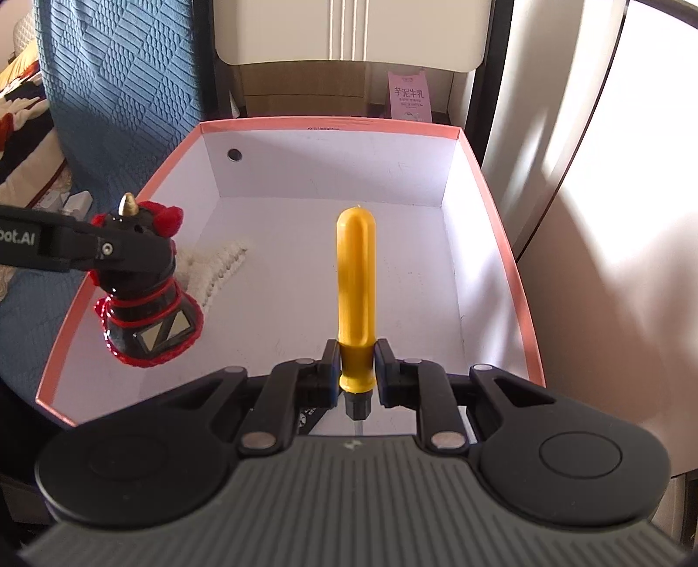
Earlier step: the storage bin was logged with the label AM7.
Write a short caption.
A black gripper holds a yellow-handled tool over an open white box with a pink rim.
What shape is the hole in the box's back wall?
Round
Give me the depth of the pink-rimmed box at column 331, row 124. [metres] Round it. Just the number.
0.33
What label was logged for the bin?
The bin was logged with the label AM7.
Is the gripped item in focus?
Yes, the item held between the jaws looks sharp and clear.
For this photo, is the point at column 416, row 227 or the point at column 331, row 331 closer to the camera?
point at column 331, row 331
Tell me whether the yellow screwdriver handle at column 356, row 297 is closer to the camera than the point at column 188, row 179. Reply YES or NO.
YES
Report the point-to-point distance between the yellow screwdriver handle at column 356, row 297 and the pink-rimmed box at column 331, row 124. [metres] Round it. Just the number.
0.28
